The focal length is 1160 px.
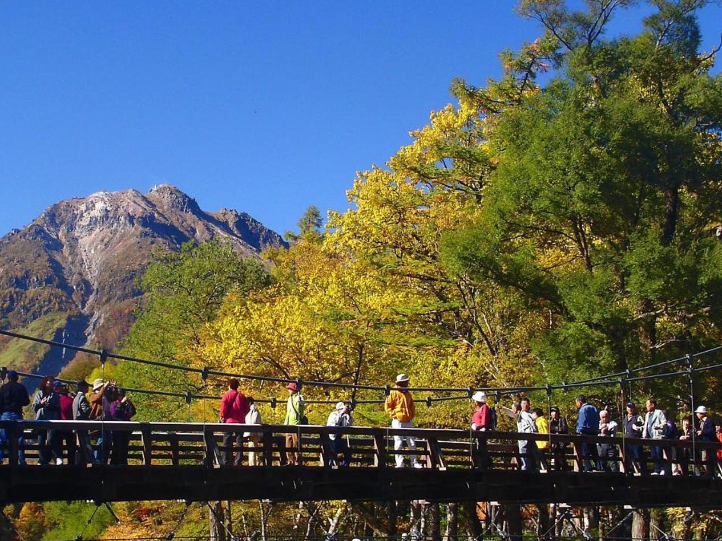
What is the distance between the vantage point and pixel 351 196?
1433 inches

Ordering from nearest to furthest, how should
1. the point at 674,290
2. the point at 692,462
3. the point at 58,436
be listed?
the point at 58,436, the point at 692,462, the point at 674,290

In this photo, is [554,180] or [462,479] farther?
[554,180]

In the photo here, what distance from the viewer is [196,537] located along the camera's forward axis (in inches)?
1586

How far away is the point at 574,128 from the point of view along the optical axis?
3011 centimetres

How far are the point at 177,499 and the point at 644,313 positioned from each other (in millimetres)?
15219

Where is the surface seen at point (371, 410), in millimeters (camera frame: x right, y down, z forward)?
(326, 4248, 35221)

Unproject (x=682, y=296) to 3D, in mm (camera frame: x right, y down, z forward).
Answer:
(7906, 653, 29074)

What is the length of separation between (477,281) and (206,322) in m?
21.6

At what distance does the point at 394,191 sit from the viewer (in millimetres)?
35127

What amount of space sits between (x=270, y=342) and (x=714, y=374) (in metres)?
12.6

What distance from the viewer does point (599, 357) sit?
2862cm

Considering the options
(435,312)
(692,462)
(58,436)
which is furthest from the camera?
(435,312)

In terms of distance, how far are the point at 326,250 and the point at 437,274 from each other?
4.56 m

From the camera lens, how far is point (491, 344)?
3225cm

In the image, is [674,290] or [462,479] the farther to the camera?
[674,290]

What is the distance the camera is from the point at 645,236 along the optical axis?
98.1ft

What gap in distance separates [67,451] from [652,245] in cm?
1569

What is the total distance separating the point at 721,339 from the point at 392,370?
931 cm

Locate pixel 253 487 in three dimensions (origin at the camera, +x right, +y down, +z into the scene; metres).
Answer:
(-1.78, 3.60, 19.06)

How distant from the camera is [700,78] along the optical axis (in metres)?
31.5

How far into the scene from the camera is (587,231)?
31886 millimetres

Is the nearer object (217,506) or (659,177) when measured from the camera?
(659,177)
